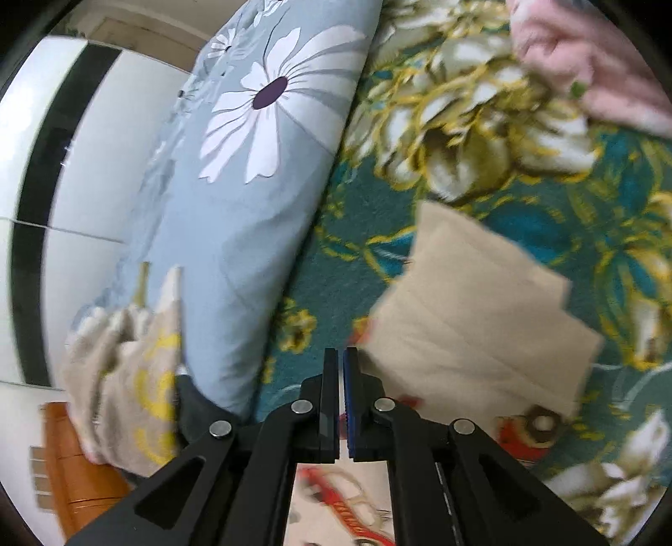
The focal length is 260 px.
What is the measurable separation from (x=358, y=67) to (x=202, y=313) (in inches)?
10.49

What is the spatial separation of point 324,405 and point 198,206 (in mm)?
239

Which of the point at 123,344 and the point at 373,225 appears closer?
the point at 373,225

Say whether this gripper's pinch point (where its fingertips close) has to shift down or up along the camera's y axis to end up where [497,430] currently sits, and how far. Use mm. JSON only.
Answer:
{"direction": "down", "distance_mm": 37}

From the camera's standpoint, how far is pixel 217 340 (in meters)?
0.200

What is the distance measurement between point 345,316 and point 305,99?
0.564ft

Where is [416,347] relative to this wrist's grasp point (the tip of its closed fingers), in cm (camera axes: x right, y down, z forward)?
(4.3, -0.4, 0.4)

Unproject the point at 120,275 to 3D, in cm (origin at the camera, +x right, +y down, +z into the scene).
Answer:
(-95.2, -5.9, 85.3)

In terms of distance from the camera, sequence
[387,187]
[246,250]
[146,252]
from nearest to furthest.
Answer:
[387,187]
[246,250]
[146,252]

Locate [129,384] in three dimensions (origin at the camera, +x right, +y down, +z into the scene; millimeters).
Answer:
(-236, 111, 212)

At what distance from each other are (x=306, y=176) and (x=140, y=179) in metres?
1.426

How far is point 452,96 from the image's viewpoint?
13.0 centimetres

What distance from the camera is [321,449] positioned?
6.4 centimetres

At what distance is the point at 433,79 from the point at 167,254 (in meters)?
0.382

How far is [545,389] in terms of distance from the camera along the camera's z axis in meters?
0.087

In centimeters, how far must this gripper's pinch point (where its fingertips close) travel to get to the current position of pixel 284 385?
9.5

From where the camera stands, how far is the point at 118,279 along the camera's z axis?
875mm

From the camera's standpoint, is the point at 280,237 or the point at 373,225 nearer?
the point at 373,225

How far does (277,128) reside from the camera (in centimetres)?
17.2

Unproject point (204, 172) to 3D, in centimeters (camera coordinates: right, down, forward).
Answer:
(-13.7, -12.2, 22.7)

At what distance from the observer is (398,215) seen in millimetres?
153

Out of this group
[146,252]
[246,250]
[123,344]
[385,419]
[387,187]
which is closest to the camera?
[385,419]

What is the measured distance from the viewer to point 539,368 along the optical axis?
0.091 meters

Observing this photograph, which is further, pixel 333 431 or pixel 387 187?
pixel 387 187

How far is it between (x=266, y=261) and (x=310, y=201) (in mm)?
56

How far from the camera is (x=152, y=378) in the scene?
0.729ft

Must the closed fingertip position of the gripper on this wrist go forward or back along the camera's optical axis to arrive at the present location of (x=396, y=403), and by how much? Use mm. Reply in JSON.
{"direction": "back", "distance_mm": 52}
